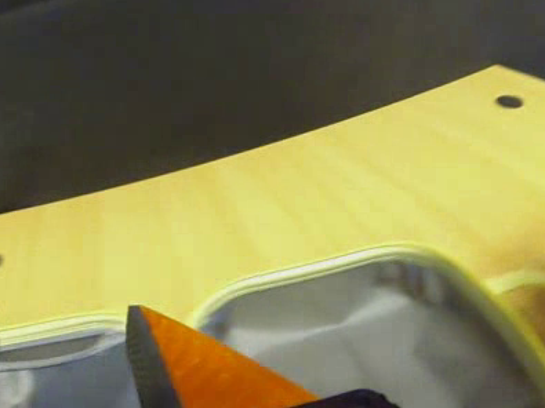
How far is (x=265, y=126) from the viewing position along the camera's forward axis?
0.870 ft

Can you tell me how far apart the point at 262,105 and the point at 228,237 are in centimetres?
9.9

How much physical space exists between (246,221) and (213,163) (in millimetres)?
66

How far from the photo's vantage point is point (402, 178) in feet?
0.752

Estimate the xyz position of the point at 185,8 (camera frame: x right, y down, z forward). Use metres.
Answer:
(-0.037, -0.108, 0.196)

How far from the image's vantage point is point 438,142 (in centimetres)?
25.6

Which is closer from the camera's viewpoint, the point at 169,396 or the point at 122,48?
the point at 169,396

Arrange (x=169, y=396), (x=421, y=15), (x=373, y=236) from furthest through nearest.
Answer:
(x=421, y=15)
(x=373, y=236)
(x=169, y=396)

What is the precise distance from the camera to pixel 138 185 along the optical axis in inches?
9.61

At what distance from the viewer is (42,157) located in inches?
8.29

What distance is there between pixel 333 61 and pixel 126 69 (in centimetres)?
13.0

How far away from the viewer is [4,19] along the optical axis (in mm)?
156

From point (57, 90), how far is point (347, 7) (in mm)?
180

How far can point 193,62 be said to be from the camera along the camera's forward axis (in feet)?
0.711

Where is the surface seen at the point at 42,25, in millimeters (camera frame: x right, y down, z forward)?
(-102, -94, 167)

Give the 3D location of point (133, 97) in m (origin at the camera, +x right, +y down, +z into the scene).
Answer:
(-0.071, -0.063, 0.212)

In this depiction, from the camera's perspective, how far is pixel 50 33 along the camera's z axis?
0.171m

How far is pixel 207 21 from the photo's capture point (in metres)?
0.206

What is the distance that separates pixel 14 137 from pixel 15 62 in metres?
0.047

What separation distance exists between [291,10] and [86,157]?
0.149m

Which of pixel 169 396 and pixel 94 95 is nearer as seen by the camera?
pixel 169 396

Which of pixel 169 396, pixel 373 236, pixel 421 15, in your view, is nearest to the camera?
pixel 169 396
